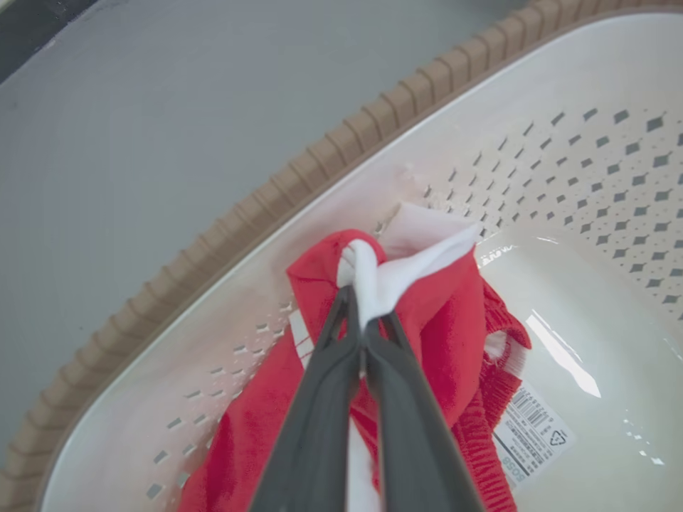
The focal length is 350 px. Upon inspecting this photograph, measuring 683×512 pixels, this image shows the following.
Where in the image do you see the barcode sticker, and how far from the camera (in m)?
(533, 434), 0.196 m

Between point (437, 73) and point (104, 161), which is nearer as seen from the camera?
point (437, 73)

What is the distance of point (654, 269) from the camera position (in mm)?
173

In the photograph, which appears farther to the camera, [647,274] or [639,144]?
[647,274]

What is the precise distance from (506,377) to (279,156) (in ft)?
0.803

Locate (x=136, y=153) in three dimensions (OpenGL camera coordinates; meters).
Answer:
(-0.190, 0.095, -0.334)

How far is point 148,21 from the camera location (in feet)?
1.232

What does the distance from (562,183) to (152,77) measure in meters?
0.379

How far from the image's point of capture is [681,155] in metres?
0.128

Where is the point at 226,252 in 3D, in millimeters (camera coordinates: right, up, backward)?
(-32, 1, -100)

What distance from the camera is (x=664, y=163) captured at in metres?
0.135

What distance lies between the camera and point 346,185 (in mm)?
106

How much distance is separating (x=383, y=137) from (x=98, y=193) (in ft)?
1.082

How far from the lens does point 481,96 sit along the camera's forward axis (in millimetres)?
106

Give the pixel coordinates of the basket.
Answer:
(625, 178)

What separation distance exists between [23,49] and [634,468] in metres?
0.666

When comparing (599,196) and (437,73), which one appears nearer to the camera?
(437,73)

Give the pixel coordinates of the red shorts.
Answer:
(440, 313)

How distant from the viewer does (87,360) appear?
0.094 m

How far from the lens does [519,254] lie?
0.219m
